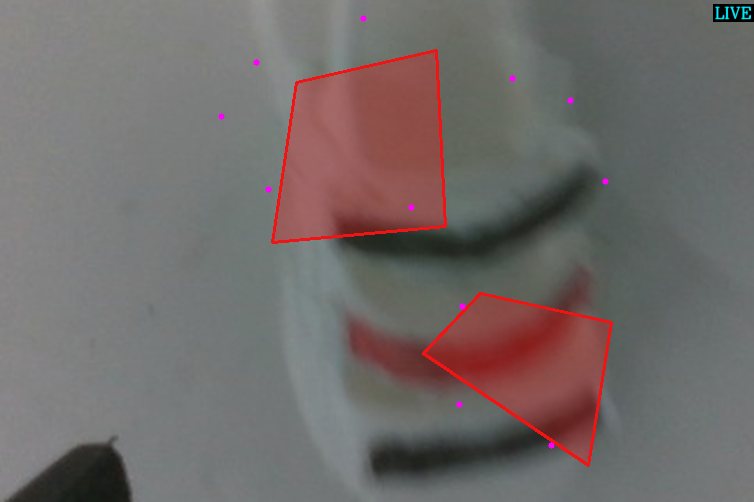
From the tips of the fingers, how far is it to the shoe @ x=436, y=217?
approx. 6 centimeters
